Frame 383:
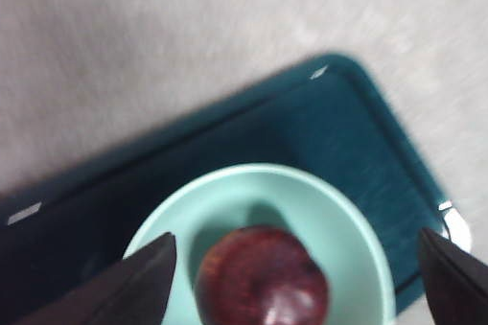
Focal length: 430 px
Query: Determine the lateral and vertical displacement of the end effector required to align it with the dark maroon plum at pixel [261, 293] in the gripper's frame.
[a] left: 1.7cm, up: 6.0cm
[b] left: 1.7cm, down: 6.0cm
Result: [b]
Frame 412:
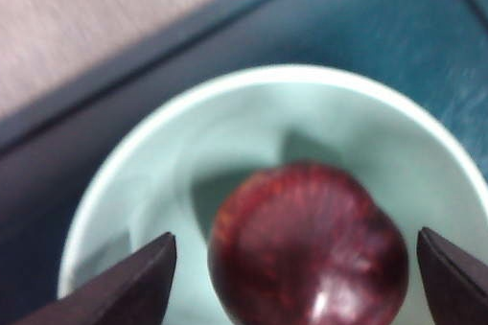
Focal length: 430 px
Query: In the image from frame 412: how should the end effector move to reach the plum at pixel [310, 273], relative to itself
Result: Right: 0.2cm, down: 0.1cm, back: 1.2cm.
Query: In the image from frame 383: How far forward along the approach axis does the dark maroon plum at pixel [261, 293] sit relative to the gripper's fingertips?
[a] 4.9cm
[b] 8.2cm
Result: [a]
